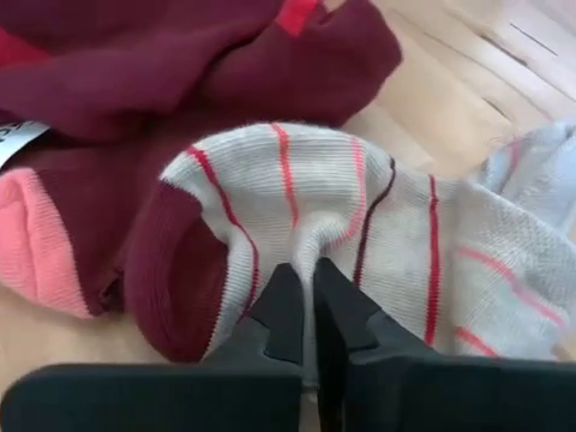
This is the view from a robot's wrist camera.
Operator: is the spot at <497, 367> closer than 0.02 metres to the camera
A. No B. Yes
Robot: A
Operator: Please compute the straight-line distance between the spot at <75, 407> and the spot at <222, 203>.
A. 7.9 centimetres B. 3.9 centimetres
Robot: A
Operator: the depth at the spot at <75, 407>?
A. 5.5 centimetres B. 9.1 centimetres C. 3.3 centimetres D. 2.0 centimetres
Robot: C
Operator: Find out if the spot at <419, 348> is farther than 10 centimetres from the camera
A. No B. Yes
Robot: A
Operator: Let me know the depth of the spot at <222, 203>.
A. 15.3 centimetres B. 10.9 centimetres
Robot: B
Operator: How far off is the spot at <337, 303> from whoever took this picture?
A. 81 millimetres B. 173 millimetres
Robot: A
